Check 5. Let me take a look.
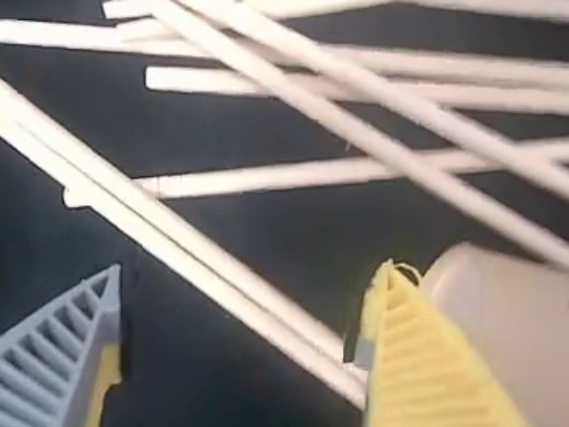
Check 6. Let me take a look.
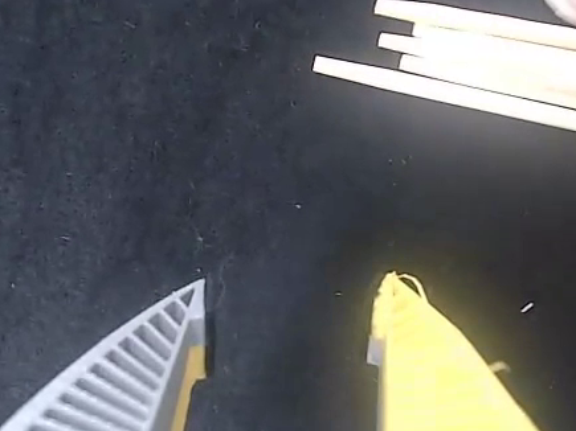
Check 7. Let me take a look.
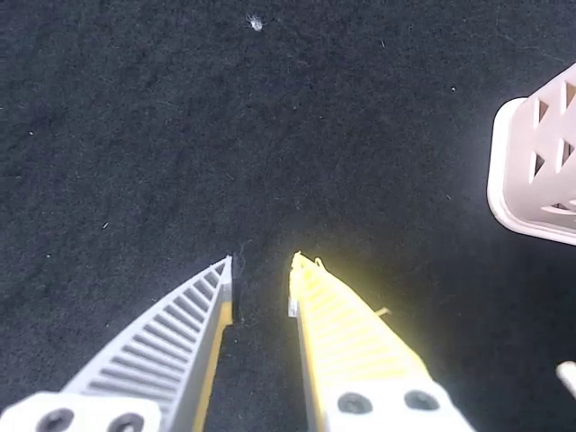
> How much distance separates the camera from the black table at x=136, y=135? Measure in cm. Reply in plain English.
19.4 cm.
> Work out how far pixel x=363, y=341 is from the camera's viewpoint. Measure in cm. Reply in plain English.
9.7 cm or so.
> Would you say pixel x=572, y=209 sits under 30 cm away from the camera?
yep
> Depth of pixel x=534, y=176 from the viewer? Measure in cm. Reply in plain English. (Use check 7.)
Approximately 17.5 cm.
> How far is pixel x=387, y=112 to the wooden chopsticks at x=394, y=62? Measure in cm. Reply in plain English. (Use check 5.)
It comes to 1.3 cm.
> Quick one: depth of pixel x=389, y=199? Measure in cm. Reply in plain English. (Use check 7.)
About 20.1 cm.
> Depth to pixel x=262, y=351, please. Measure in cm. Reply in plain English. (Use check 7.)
Approximately 18.3 cm.
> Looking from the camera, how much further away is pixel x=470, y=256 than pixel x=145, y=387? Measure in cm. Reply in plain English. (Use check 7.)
About 12.1 cm.
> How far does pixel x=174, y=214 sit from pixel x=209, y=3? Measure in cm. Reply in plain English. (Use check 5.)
roughly 5.4 cm
